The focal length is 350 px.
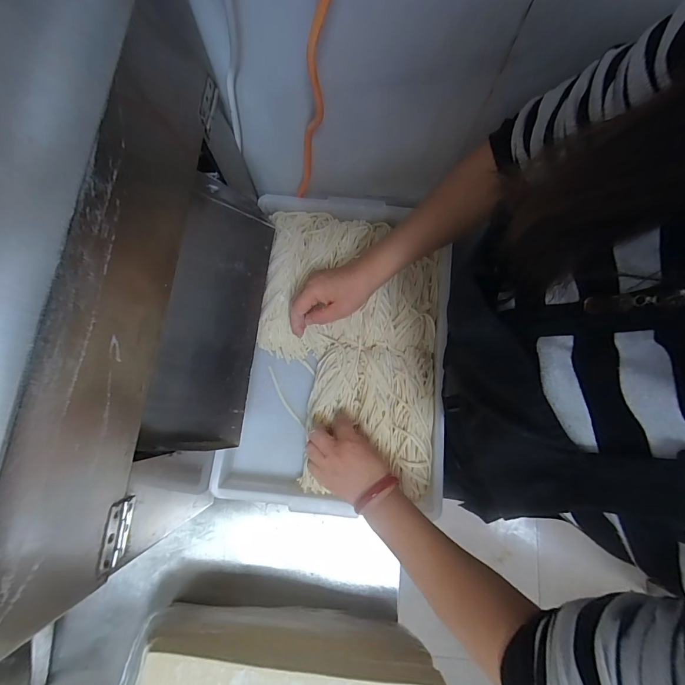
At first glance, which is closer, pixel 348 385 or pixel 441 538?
pixel 441 538

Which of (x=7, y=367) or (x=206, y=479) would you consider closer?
(x=7, y=367)

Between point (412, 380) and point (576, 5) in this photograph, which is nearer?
point (576, 5)

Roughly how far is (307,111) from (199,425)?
37.0 centimetres

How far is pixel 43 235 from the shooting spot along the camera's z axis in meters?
0.18

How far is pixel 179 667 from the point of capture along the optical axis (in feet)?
1.12

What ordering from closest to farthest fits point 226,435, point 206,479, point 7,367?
point 7,367 → point 226,435 → point 206,479

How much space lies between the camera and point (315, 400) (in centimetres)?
47.3

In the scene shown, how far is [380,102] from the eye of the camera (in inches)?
15.07

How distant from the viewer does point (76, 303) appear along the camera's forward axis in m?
0.19

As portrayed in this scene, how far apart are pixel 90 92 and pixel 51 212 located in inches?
2.86

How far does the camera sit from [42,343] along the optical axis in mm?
175

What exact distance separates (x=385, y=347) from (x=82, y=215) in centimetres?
37.1

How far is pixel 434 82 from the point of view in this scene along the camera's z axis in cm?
35.9

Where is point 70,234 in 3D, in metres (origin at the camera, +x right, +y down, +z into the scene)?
(-0.142, -0.057, 0.186)

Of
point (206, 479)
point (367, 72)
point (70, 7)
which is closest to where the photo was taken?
point (70, 7)

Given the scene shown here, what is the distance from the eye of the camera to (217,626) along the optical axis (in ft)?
1.29

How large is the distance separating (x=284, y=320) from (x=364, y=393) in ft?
0.50

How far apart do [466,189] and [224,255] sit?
0.28 meters

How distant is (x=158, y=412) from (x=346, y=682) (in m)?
0.32

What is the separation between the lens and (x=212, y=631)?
0.39m

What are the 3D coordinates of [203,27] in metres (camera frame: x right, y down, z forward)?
(-0.114, -0.259, 0.292)

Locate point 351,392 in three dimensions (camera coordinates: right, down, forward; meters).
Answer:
(0.012, 0.068, 0.477)
